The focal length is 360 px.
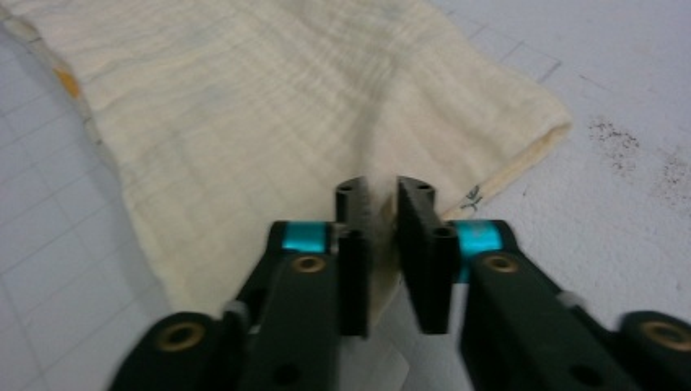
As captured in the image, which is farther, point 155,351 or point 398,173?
point 398,173

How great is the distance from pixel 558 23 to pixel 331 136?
0.435ft

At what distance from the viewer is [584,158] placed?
12.8cm

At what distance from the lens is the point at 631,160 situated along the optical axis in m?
0.13

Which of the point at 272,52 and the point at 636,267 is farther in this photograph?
the point at 272,52

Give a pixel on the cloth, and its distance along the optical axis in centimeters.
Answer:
[245,98], 14.3 centimeters

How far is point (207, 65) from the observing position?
0.520 feet

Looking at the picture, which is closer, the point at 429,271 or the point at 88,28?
the point at 429,271

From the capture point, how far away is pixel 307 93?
0.467 feet

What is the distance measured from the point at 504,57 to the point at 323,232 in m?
0.13

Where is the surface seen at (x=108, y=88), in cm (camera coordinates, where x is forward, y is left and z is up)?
(14.3, 9.6, 4.3)

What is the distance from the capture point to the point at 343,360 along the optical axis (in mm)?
95

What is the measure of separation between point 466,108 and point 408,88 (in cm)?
2.3

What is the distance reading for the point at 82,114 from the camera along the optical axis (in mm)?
146

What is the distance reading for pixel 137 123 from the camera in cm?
13.1

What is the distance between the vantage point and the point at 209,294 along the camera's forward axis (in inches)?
3.70

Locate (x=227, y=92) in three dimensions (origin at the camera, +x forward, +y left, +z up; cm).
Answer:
(14.8, 4.9, 4.3)

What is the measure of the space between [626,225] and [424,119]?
2.90 inches
